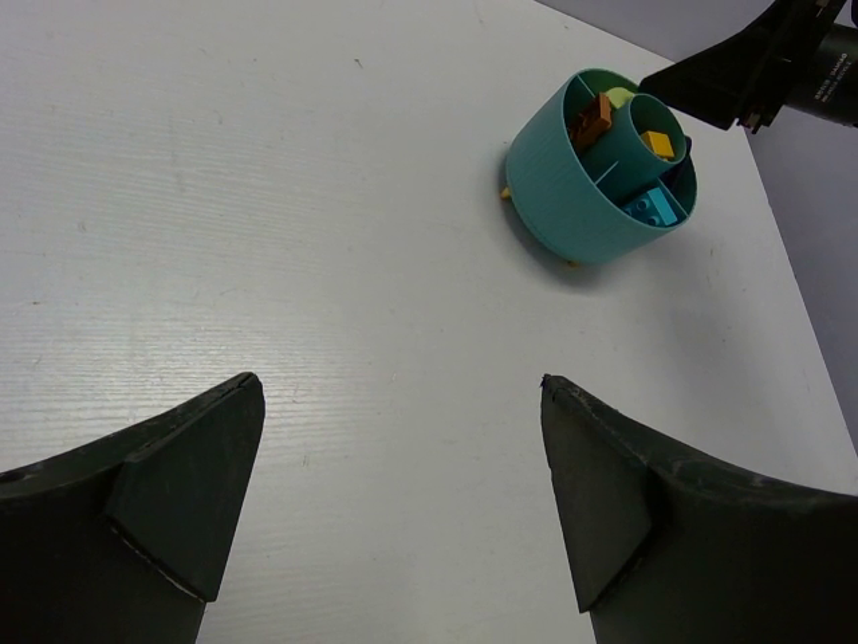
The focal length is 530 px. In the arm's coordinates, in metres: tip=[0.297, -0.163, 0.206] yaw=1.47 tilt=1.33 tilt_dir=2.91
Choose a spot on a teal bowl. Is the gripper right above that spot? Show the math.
Teal bowl: pixel (561, 204)
Going straight down, the gripper lands at: (252, 471)
Offset right in the picture ≈ 0.194 m
Offset up in the picture ≈ 0.210 m
Picture right, in the arm's axes = (cos(yaw), sin(yaw)) = (cos(1.47), sin(1.47)) = (0.101, 0.995)
Picture up, in the arm's axes = (-sin(yaw), cos(yaw)) = (-0.995, 0.101)
Move = offset right * picture right + offset up * picture up = 0.194 * (0.101, 0.995) + 0.210 * (-0.995, 0.101) = (-0.189, 0.214) m
Target = tip + move = (0.297, -0.163) + (-0.189, 0.214) = (0.108, 0.051) m
Length of the move = sqrt((-0.189)^2 + 0.214^2) = 0.286 m
Lined up (within 0.02 m)? 0.286 >= 0.02, so no
